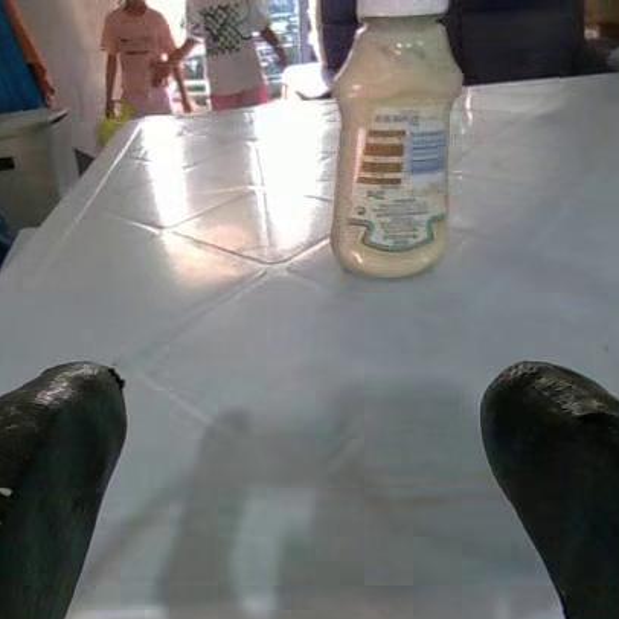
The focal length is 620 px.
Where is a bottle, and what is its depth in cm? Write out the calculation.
Pixel: (395, 145)
Edge pixels: (339, 137), (450, 140)
Apparent span = sqrt((450 - 339)^2 + (140 - 137)^2) = 111 px
Physical span: about 5.2 cm
Distance = focal length * physical span / apparent span = 620 * 5.2 / 111 = 29.0 cm
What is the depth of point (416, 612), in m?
0.169
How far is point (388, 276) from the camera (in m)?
0.330
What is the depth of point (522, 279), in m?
0.325
